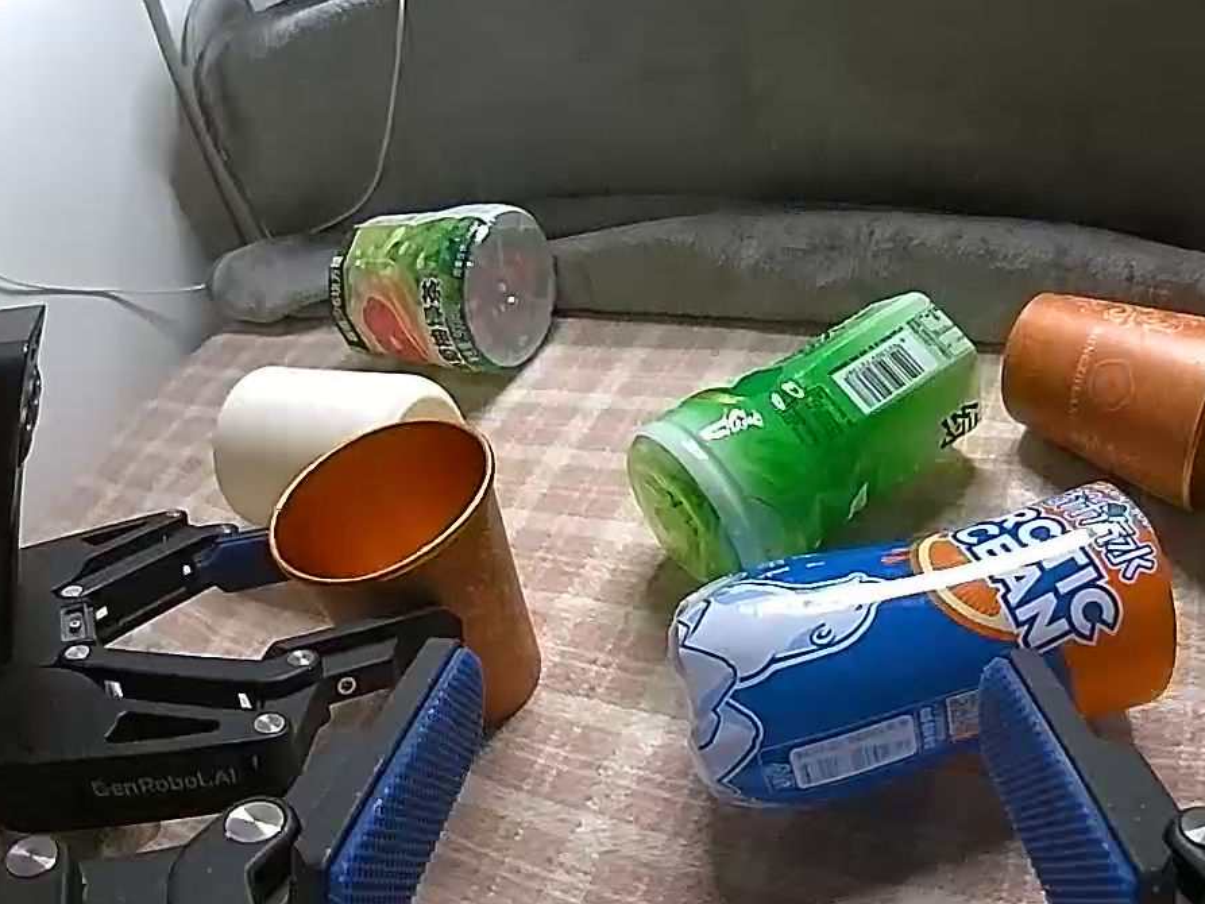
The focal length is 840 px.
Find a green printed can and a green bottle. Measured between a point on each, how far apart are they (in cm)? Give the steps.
Green printed can: pixel (445, 285), depth: about 36.7 cm
Green bottle: pixel (745, 474), depth: about 24.8 cm
Gap in the image plane: about 15.9 cm
Depth gap = 36.7 - 24.8 = 11.9 cm
Total distance = sqrt(gap in the image plane^2 + depth gap^2) = sqrt(15.9^2 + 11.9^2) = 19.9 cm
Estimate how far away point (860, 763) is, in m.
0.190
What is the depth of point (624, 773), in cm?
23.8
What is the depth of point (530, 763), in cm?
24.5
